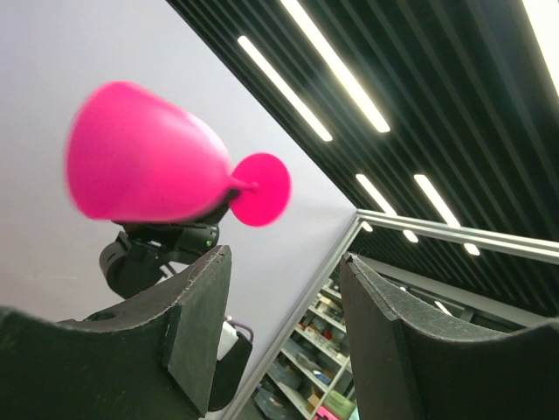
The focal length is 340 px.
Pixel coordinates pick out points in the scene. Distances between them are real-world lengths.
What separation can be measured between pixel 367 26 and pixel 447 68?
530 mm

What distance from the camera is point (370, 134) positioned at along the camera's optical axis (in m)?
2.888

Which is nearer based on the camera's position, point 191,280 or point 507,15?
point 191,280

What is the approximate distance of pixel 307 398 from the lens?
433.3cm

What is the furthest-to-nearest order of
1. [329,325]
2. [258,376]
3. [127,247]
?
1. [329,325]
2. [258,376]
3. [127,247]

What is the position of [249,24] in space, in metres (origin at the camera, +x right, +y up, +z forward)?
(-0.285, 1.510, 2.708)

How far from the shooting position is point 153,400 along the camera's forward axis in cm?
6.9

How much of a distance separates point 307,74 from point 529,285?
116.09 inches

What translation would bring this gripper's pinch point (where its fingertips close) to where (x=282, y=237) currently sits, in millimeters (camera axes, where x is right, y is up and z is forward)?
(-6, -52, 843)

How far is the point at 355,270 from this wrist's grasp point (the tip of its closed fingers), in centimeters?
4.1

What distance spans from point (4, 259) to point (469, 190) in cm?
286.7

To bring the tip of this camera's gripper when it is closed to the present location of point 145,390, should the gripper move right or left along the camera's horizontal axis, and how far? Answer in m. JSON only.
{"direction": "left", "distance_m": 0.026}

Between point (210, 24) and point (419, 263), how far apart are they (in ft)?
12.256

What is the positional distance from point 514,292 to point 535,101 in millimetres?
2594

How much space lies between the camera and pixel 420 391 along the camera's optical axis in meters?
0.060

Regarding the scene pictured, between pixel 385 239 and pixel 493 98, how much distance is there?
9.471ft

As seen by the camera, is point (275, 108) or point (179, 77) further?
point (275, 108)

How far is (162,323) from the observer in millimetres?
70

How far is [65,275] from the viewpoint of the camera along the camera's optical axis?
72.8 cm

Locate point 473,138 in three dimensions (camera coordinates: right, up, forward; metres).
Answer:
(1.242, 0.489, 2.223)

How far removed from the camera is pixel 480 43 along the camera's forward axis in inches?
66.02

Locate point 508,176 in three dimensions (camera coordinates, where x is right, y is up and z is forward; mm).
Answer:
(1531, 251, 2307)

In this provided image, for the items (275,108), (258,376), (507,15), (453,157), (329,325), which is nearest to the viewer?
(258,376)

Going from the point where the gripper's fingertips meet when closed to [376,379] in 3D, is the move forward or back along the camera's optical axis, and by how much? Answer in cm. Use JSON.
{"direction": "back", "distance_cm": 6.5}

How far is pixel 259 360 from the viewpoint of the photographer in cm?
100.1

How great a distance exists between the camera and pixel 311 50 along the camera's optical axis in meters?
2.497

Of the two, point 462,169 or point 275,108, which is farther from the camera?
point 275,108
